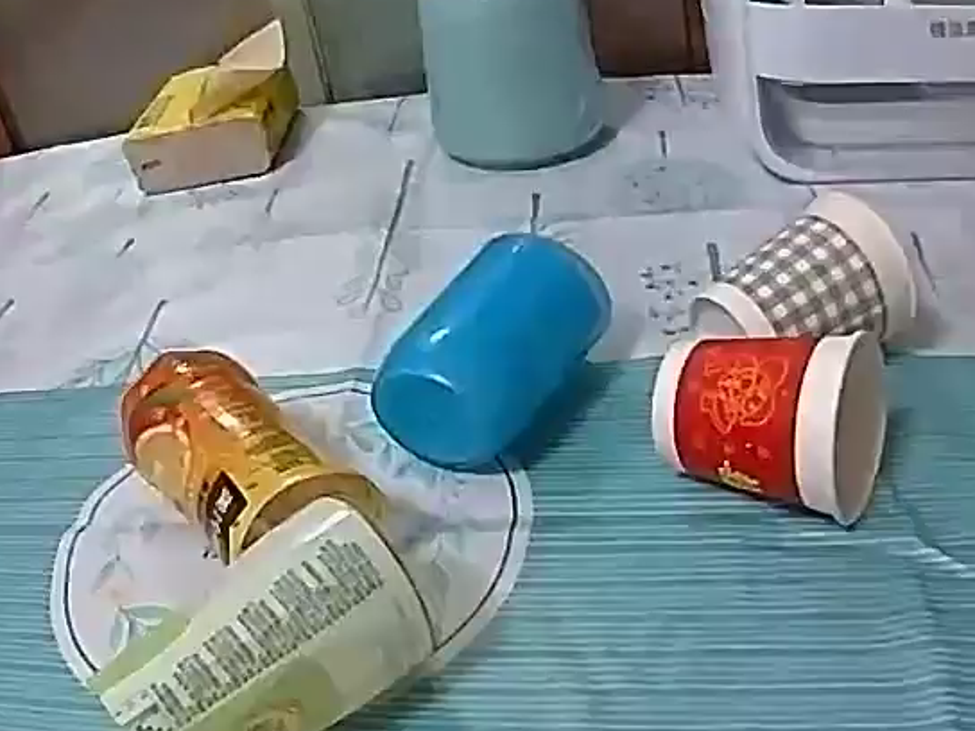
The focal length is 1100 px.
If an ultrasonic sensor beside the lens pinged both, which echo would return last: the red paper cup seen at (753, 414) or the teal canister?
the teal canister
If the red paper cup seen at (753, 414) and the blue cup seen at (484, 359) swapped places, on which side of the blue cup seen at (484, 359) would the red paper cup seen at (753, 414) then be in the image, right or left?
left
Once the image is turned upside down by a half-turn rotation, is the red paper cup seen at (753, 414) on the left or right of the blue cup seen at (484, 359)?
left
